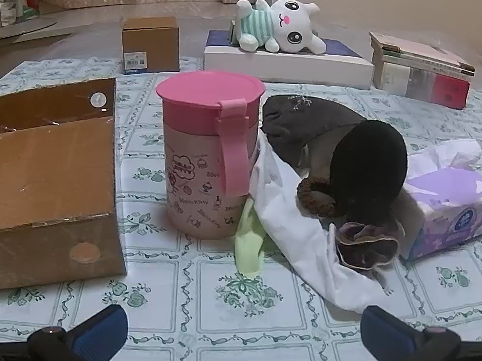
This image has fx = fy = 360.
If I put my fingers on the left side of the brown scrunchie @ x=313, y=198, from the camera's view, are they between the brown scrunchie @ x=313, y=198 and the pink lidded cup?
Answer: yes
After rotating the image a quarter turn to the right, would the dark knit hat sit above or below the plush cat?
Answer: below
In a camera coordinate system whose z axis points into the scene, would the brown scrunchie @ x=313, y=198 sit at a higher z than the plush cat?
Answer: no
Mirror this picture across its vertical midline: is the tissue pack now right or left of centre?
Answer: left
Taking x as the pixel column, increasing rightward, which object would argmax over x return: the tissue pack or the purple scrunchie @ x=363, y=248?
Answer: the tissue pack
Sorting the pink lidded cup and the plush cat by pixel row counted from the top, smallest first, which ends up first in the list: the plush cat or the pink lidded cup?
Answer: the plush cat
